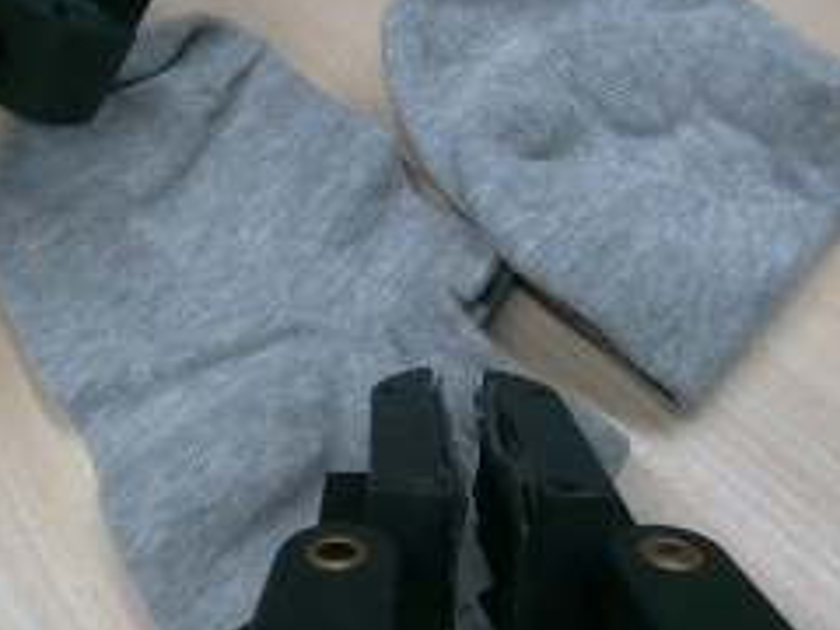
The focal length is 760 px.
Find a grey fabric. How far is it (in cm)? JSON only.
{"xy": [229, 271], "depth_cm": 13.6}
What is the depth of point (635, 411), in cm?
12.7
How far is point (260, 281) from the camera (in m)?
0.133
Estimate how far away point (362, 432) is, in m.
0.111
